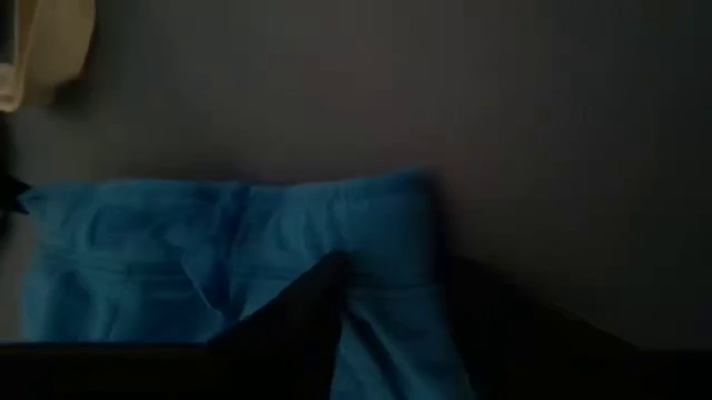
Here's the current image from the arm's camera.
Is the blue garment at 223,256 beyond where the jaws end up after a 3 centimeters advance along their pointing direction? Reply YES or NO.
NO
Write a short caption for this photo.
Blue cloth on a dark surface
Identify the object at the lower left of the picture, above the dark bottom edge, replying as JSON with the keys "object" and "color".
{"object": "cloth", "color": "blue"}
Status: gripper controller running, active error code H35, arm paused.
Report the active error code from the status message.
H35
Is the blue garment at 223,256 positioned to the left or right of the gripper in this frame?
left
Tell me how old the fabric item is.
I can't tell the fabric's age from this photo.
